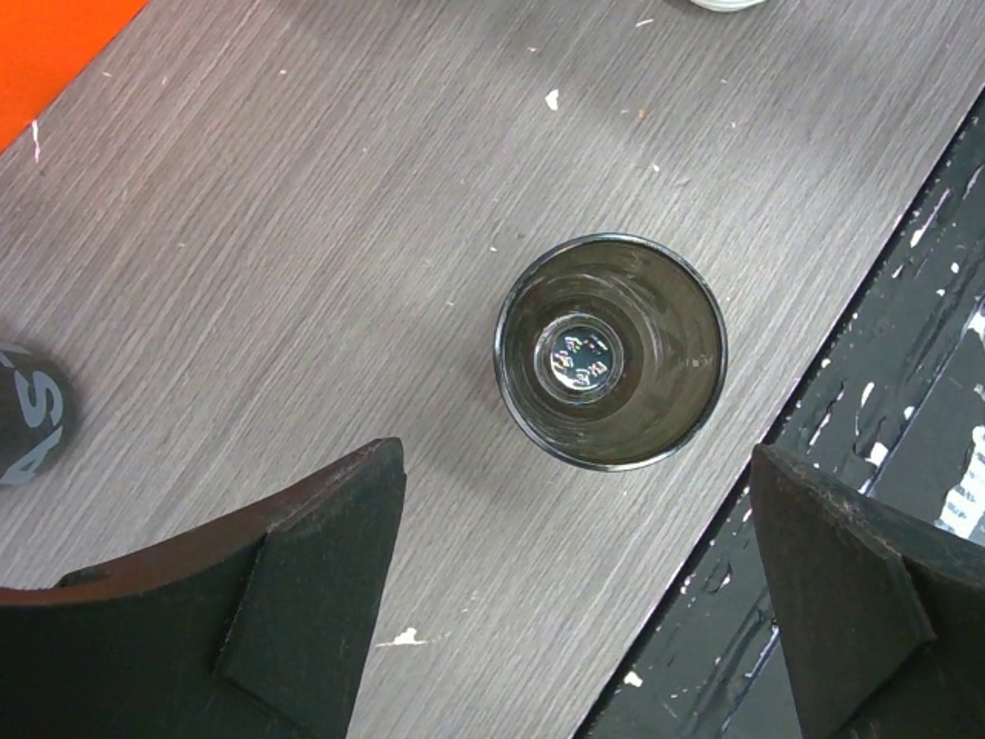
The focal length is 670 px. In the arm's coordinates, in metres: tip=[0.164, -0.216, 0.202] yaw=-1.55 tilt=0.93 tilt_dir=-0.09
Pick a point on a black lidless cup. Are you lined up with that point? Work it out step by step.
Black lidless cup: pixel (3, 396)
Spot straight below the gripper: (542, 435)
Error right in the image ≈ -0.197 m
Error up in the image ≈ 0.015 m
Image right, in the arm's axes = (cos(yaw), sin(yaw)) = (cos(-1.55), sin(-1.55)) = (0.021, -1.000)
Image up, in the arm's axes = (-sin(yaw), cos(yaw)) = (1.000, 0.021)
Move = error right · image right + error up · image up = -0.197 · (0.021, -1.000) + 0.015 · (1.000, 0.021) = (0.011, 0.197) m
Goal = tip + move = (0.164, -0.216) + (0.011, 0.197) = (0.175, -0.019) m
Length of the move = √(0.011² + 0.197²) = 0.197 m
Lined up (within 0.02 m)? 0.197 ≥ 0.02, so no
